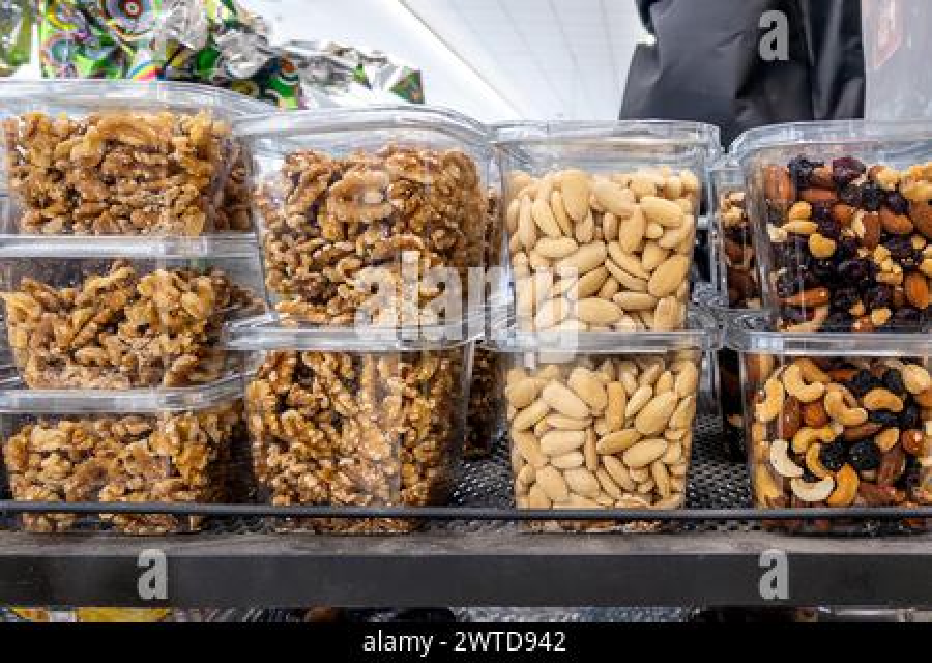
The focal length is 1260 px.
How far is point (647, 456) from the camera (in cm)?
63.0
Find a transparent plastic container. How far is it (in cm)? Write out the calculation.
Location: (371, 212)
Edges: (255, 185), (483, 241)
Apparent size = sqrt((483 - 255)**2 + (241 - 185)**2) = 235 px
Actual size ~ 11.9 cm
Depth = focal length * actual size / apparent size = 1260 * 11.9 / 235 = 63.8 cm
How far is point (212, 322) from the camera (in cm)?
67.1
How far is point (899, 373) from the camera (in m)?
0.615
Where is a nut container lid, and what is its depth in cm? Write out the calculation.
Location: (346, 336)
Edges: (224, 334), (479, 336)
Apparent size = sqrt((479 - 224)**2 + (336 - 334)**2) = 255 px
Actual size ~ 13.0 cm
Depth = focal length * actual size / apparent size = 1260 * 13.0 / 255 = 64.2 cm
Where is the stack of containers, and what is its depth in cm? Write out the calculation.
Location: (365, 307)
Edges: (348, 531), (377, 108)
Apparent size = sqrt((377 - 348)**2 + (531 - 108)**2) = 424 px
Actual size ~ 21.6 cm
Depth = focal length * actual size / apparent size = 1260 * 21.6 / 424 = 64.2 cm
